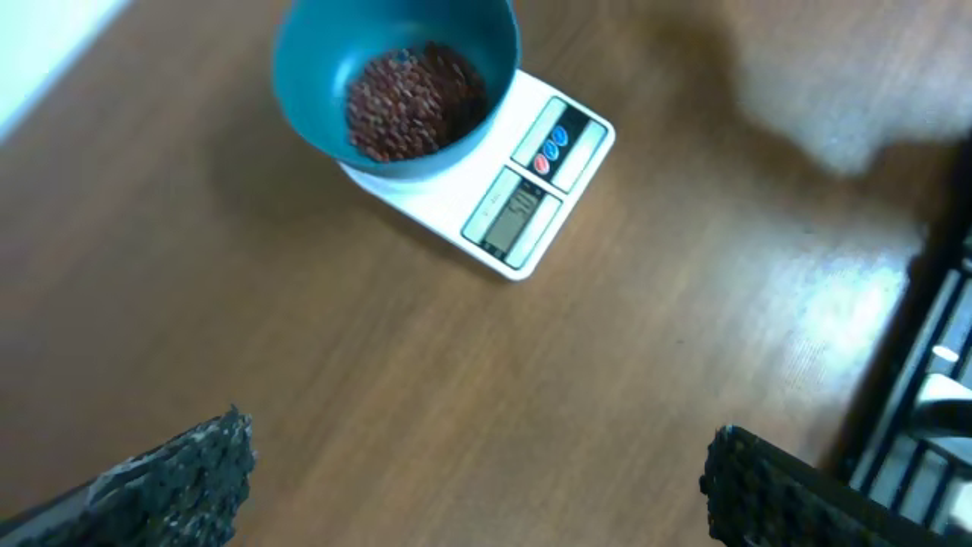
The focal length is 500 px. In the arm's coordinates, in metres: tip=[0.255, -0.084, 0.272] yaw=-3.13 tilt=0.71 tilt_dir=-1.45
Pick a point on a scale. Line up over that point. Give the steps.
Scale: at (494, 204)
Where the gripper would land: (519, 412)
Offset right in the image ~ -0.019 m
Offset up in the image ~ 0.158 m
Image right, in the arm's axes = (cos(yaw), sin(yaw)) = (cos(-3.13), sin(-3.13)) = (-1.000, -0.012)
Image up, in the arm's axes = (-sin(yaw), cos(yaw)) = (0.012, -1.000)
Move = offset right * image right + offset up * image up = -0.019 * (-1.000, -0.012) + 0.158 * (0.012, -1.000) = (0.021, -0.158) m
Target = tip + move = (0.255, -0.084) + (0.021, -0.158) = (0.276, -0.242) m
Length of the move = sqrt(0.021**2 + (-0.158)**2) = 0.159 m
Lined up to begin with (within 0.02 m)? 0.159 >= 0.02, so no
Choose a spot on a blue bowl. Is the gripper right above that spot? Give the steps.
Blue bowl: at (336, 32)
Where the gripper would land: (519, 412)
Offset right in the image ~ -0.137 m
Offset up in the image ~ 0.279 m
Image right, in the arm's axes = (cos(yaw), sin(yaw)) = (cos(-3.13), sin(-3.13)) = (-1.000, -0.012)
Image up, in the arm's axes = (-sin(yaw), cos(yaw)) = (0.012, -1.000)
Move = offset right * image right + offset up * image up = -0.137 * (-1.000, -0.012) + 0.279 * (0.012, -1.000) = (0.140, -0.277) m
Target = tip + move = (0.255, -0.084) + (0.140, -0.277) = (0.395, -0.361) m
Length of the move = sqrt(0.140**2 + (-0.277)**2) = 0.310 m
Lined up (within 0.02 m)? 0.310 >= 0.02, so no
